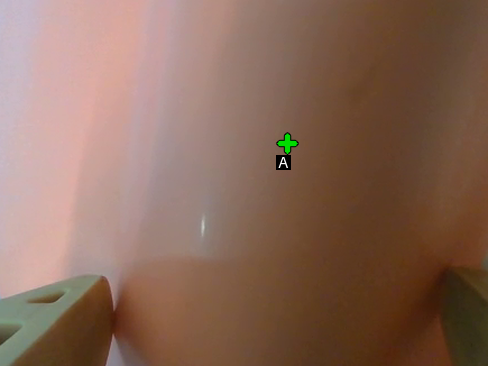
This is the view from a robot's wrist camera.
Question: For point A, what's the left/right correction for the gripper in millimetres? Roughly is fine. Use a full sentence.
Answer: Seen from the wrist camera, point A is offset from the fingertips by 2 mm right.

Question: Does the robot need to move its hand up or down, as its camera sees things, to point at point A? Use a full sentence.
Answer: Judging by the wrist camera, the tool tip reaches alignment with point A by moving up.

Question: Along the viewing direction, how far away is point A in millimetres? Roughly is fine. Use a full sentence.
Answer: Looking through the camera, point A is about 78 mm away.

